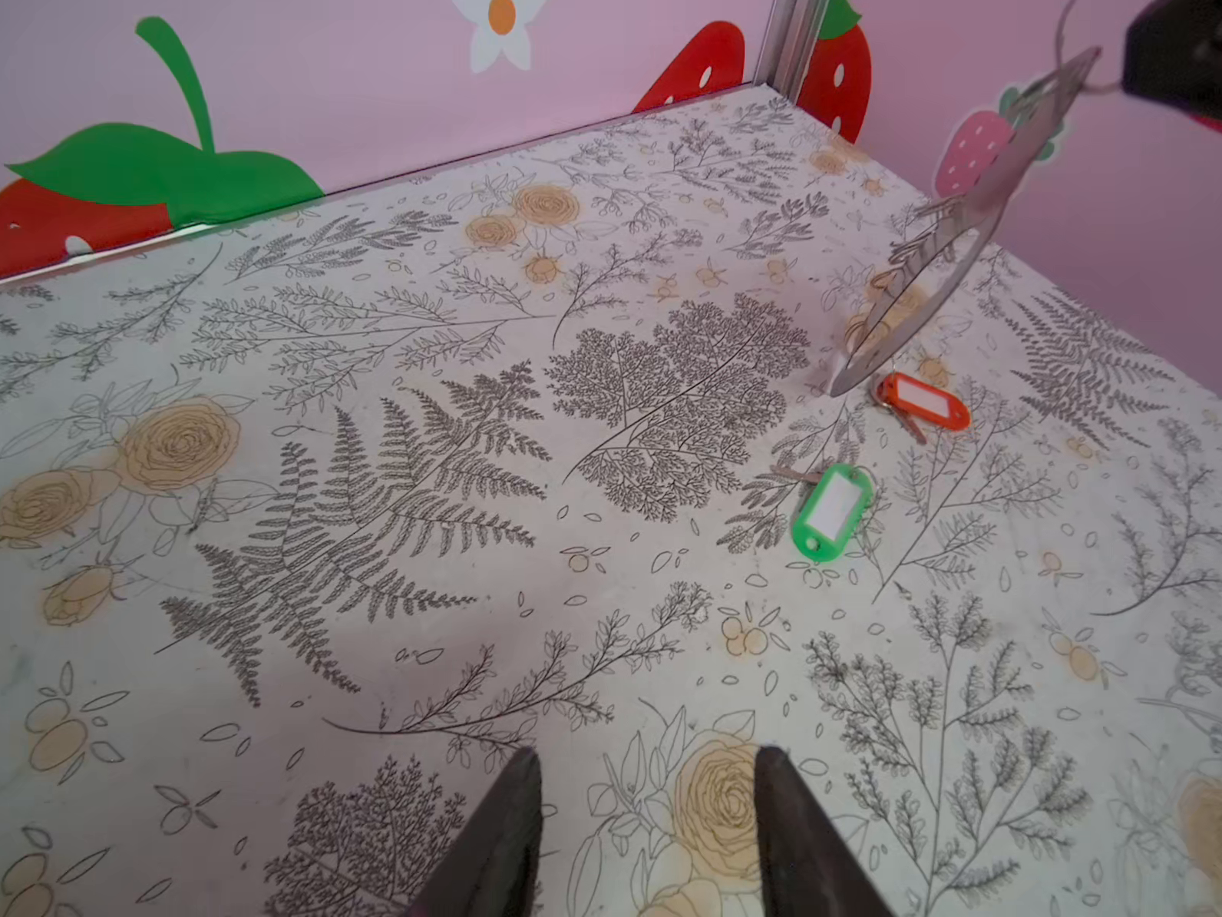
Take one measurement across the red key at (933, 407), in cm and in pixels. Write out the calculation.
True size ~ 5.3 cm
Endpoints: (876, 384), (970, 423)
Size in pixels = sqrt((970 - 876)**2 + (423 - 384)**2) = 102 px
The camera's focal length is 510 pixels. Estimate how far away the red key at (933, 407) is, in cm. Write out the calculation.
Depth = focal length * true size / size in pixels = 510 * 5.3 / 102 = 26.5 cm
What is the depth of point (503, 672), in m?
0.176
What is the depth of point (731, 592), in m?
0.203
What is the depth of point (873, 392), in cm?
27.1
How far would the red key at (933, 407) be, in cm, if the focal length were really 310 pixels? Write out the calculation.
Depth = focal length * true size / size in pixels = 310 * 5.3 / 102 = 16.1 cm
